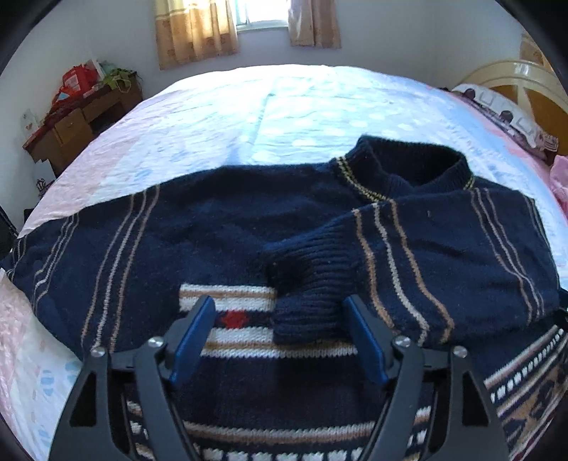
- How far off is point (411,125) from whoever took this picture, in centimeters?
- About 29.4 cm from the camera.
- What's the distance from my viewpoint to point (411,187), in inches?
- About 6.5 in.
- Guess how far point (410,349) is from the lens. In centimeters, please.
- Its depth is about 6.3 cm.
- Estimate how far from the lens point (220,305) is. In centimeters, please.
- Maybe 12.4 cm.
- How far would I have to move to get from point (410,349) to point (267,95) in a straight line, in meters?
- Close to 0.489 m.
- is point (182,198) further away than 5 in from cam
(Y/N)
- Y
